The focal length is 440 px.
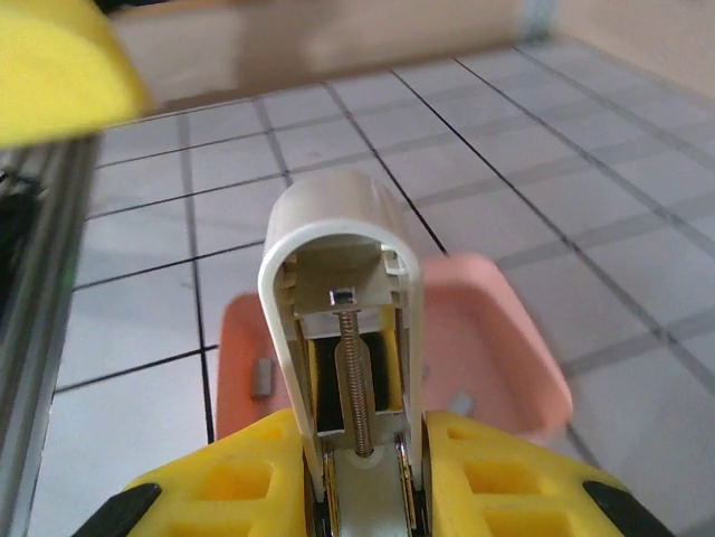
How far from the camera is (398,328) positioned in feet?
0.233

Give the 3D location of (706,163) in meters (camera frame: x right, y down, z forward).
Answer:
(0.345, -0.108, 0.432)

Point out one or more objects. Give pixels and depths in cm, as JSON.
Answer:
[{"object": "cream stapler", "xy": [341, 301], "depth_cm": 6.4}, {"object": "staples", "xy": [264, 377], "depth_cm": 28.4}, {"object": "pink tray", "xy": [503, 335], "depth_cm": 28.5}]

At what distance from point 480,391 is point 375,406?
215mm

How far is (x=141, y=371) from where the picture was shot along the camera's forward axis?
11.80 inches

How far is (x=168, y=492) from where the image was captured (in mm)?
62

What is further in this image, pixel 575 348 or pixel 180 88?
pixel 180 88

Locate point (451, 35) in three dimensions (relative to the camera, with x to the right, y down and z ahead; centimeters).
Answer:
(15.4, -38.5, 71.0)

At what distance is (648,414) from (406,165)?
30.7cm

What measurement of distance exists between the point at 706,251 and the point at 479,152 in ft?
0.726

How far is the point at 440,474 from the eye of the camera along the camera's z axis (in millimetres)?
67

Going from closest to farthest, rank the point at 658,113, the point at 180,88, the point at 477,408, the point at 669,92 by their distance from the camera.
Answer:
the point at 477,408
the point at 658,113
the point at 669,92
the point at 180,88

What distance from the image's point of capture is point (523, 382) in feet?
0.873

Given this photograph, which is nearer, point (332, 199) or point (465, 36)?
point (332, 199)

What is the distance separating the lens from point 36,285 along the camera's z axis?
0.368 meters

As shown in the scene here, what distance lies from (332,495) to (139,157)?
0.523 m

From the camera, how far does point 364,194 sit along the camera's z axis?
63 mm

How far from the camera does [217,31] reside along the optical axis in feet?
1.977
